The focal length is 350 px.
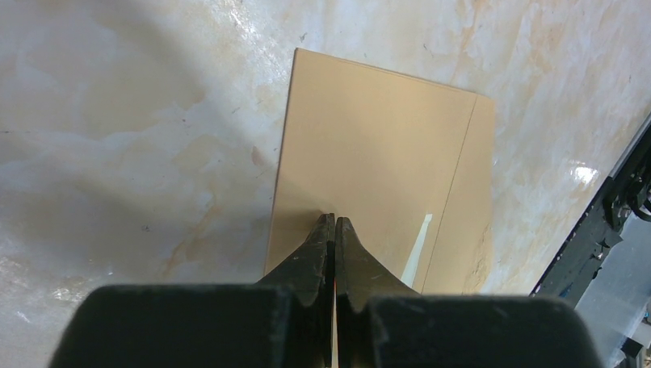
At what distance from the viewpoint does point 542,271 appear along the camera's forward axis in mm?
321

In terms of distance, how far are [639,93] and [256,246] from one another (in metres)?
0.392

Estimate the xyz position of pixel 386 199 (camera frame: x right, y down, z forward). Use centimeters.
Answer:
(2.9, 0.8, 16.8)

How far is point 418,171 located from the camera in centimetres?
17.5

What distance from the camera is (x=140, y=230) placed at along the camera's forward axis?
0.111 m

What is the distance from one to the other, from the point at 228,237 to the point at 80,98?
63 millimetres

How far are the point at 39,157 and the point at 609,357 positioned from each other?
2.788ft

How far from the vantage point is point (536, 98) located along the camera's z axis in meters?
0.220

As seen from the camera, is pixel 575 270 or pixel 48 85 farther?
pixel 575 270

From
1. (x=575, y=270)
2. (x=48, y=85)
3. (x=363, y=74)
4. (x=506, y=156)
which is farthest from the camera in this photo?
(x=575, y=270)

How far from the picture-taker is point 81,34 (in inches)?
3.47

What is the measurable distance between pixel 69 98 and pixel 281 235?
0.269ft

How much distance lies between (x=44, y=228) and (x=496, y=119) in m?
0.212

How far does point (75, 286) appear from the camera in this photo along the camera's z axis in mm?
106

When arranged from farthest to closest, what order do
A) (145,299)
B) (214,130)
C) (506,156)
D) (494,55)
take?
1. (506,156)
2. (494,55)
3. (214,130)
4. (145,299)

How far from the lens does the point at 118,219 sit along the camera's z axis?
0.349 ft

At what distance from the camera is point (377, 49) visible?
14.0cm

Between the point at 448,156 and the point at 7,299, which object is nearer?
the point at 7,299

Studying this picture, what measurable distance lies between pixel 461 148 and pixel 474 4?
0.071 m

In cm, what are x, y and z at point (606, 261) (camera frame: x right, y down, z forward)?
(34.6, 9.5, 41.8)

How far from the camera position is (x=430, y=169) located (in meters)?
0.180

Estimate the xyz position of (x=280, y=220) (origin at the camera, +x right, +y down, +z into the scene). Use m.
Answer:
(-0.018, 0.014, 0.139)

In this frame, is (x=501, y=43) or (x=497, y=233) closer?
(x=501, y=43)
